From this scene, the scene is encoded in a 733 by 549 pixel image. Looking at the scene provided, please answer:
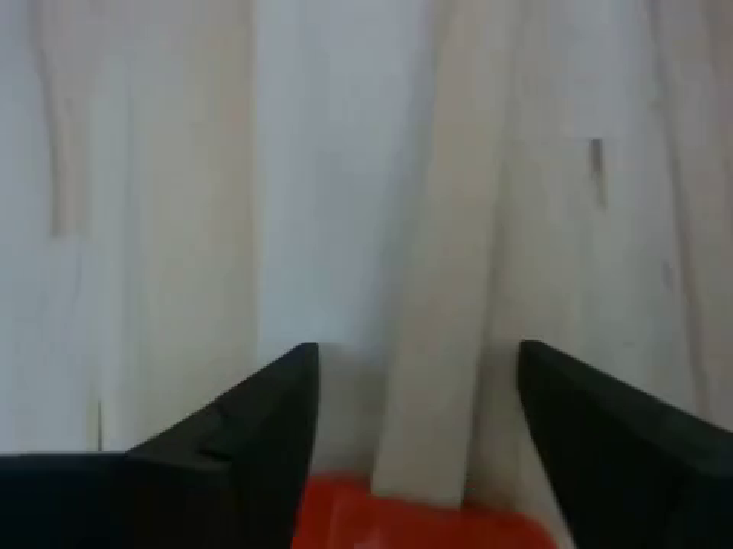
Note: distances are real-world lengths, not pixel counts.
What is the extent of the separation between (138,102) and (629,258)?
10.5 cm

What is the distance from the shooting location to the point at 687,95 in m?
0.09

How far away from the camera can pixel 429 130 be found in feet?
0.33

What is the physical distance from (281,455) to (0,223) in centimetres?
8.2

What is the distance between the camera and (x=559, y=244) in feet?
0.31

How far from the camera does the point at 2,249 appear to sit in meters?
0.11

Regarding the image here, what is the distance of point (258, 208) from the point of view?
10.4 centimetres

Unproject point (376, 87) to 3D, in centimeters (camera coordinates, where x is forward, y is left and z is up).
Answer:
(10.3, -0.2, 3.9)

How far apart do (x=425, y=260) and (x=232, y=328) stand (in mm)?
42

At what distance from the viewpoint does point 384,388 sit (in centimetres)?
9.9

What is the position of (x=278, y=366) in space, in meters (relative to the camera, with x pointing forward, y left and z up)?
(0.090, 0.016, -0.017)

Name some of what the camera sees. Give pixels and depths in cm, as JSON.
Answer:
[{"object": "handle", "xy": [434, 380], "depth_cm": 9.8}]

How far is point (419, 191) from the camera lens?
0.10 meters

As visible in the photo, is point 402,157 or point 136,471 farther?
point 402,157

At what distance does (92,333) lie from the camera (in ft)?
0.34

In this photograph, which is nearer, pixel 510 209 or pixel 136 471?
pixel 136 471

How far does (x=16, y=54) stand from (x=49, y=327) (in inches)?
2.38
